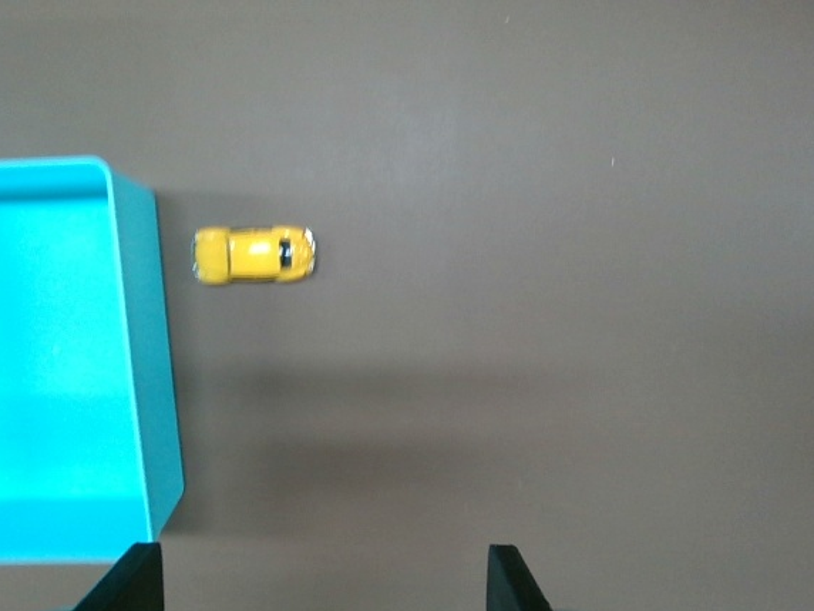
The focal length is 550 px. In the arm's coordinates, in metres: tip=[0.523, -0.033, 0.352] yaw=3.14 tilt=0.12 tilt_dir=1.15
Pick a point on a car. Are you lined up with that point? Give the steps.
Car: pixel (256, 257)
Where the gripper would land: (370, 337)
Offset right in the picture ≈ -0.097 m
Offset up in the picture ≈ 0.078 m
Picture right, in the arm's axes = (cos(yaw), sin(yaw)) = (cos(3.14), sin(3.14)) = (-1.000, 0.002)
Picture up, in the arm's axes = (-sin(yaw), cos(yaw)) = (-0.002, -1.000)
Move = offset right × picture right + offset up × picture up = -0.097 × (-1.000, 0.002) + 0.078 × (-0.002, -1.000) = (0.097, -0.078) m
Target = tip + move = (0.523, -0.033) + (0.097, -0.078) = (0.620, -0.111) m
Distance to move = √(0.097² + (-0.078)²) = 0.124 m
Lined up (within 0.02 m)? 0.124 ≥ 0.02, so no
